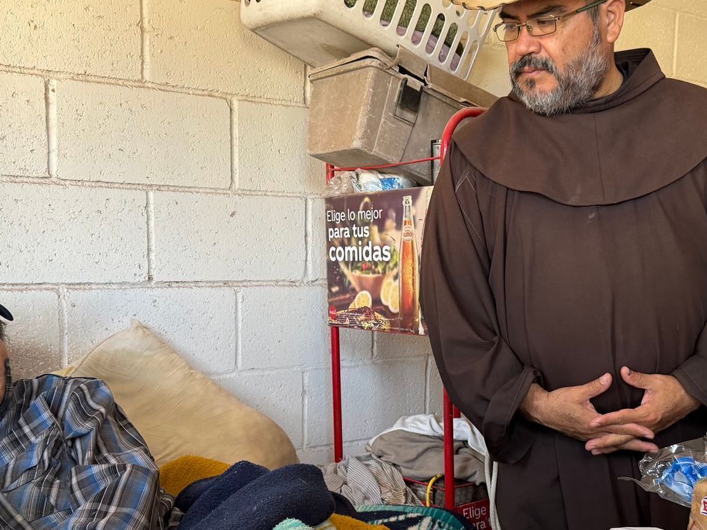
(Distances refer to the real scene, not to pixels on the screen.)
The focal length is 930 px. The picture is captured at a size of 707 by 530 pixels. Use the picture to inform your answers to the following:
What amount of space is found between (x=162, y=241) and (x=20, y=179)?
366 mm

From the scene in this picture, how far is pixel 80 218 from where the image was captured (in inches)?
87.5

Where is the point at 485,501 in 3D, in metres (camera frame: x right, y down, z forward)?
(0.35, 0.63, 2.43)

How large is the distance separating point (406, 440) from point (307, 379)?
0.33 m

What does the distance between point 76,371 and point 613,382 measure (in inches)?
46.9

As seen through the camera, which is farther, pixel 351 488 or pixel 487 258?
pixel 351 488

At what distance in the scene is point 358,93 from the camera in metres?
2.25

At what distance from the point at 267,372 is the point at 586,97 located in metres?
1.11

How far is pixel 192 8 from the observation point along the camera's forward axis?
2.38m

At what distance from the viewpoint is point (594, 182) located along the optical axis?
1.89m

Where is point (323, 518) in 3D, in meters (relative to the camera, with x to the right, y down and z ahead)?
(-0.04, 0.38, 1.36)

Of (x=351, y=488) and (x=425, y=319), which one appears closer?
(x=425, y=319)

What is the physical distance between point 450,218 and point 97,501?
0.91 metres

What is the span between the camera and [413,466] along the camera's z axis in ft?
8.03

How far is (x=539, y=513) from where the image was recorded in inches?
74.8

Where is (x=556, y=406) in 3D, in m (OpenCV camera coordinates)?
(0.39, 0.27, 1.76)

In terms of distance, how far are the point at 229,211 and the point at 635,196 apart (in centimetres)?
106

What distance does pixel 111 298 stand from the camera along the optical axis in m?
2.27

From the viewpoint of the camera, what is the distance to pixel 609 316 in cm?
185

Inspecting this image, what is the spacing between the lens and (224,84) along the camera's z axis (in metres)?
2.44
